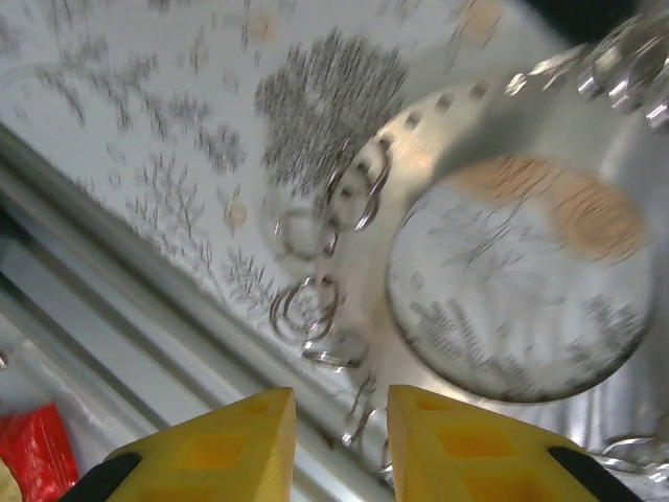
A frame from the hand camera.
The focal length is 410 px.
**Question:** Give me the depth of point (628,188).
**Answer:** 12.7 cm

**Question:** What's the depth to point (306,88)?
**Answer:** 15.1 cm

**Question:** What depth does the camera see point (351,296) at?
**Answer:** 15.7 cm

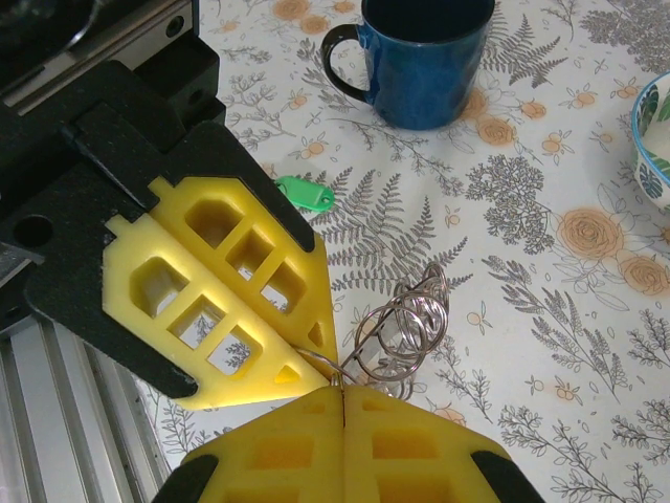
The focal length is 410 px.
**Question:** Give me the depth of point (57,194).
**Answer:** 8.0 cm

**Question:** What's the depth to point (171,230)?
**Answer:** 8.6 cm

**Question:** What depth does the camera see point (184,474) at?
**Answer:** 5.8 cm

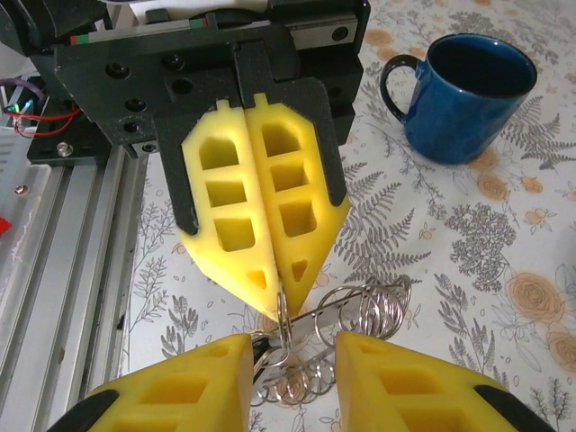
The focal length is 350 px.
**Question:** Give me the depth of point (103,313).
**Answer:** 25.9 cm

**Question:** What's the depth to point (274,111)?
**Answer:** 10.3 cm

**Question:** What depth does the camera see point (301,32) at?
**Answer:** 11.8 cm

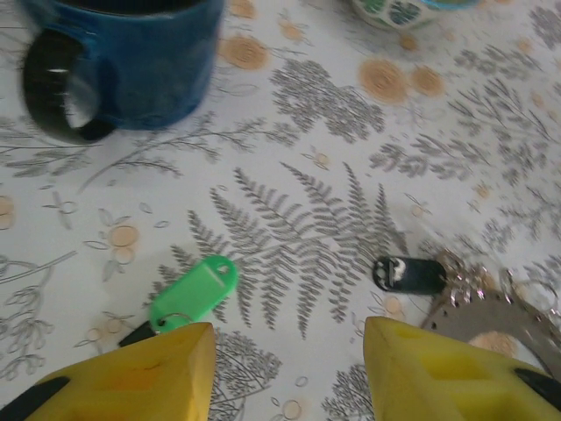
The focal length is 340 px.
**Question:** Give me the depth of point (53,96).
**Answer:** 11.3 cm

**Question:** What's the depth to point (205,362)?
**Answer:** 8.3 cm

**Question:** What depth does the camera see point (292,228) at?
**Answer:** 20.0 cm

